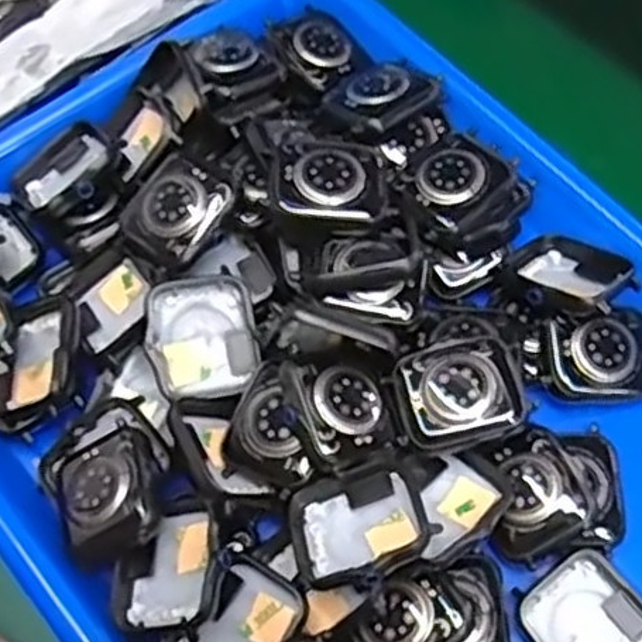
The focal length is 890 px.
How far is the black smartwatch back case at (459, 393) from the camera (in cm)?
30.4
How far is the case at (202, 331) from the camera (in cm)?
32.0
